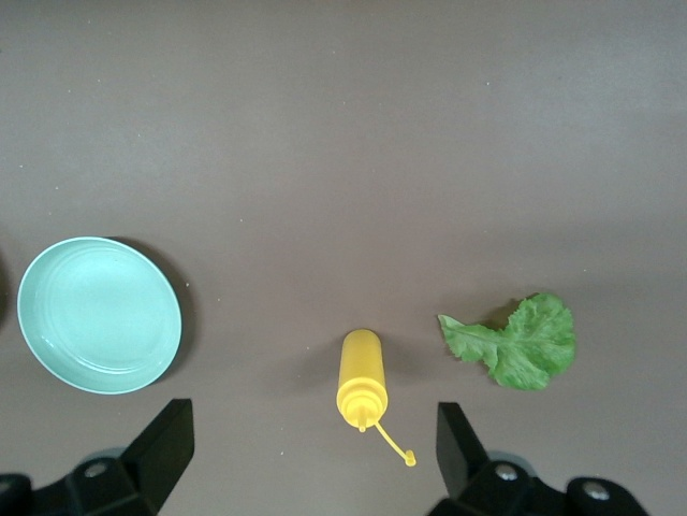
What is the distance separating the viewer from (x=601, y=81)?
0.448m

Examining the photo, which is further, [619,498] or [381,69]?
[381,69]

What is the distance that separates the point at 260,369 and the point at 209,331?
7.9 cm

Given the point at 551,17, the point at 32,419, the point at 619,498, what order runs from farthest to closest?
the point at 32,419 > the point at 551,17 > the point at 619,498

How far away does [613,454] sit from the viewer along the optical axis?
21.17 inches

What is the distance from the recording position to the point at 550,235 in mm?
483

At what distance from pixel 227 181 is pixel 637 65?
1.538 ft

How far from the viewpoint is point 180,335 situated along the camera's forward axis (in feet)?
1.720

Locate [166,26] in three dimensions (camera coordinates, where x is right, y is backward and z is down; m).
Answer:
(-0.196, -0.451, -0.255)

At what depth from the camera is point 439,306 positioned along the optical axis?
19.87 inches

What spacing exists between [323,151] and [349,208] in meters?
0.071

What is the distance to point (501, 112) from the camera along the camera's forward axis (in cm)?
45.7

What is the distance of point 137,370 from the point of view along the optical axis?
523 millimetres

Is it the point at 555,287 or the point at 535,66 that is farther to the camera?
the point at 555,287

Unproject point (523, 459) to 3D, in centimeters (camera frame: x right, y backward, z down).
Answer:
(23.4, -54.4, 26.4)

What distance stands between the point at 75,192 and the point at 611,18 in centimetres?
63.1

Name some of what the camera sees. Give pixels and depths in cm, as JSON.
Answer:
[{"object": "yellow squeeze bottle", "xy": [362, 386], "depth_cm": 37.5}, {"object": "ruffled green lettuce leaf", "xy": [516, 345], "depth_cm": 49.7}, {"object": "mint-green plate", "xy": [99, 314], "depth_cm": 51.6}]

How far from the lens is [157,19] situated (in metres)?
0.449
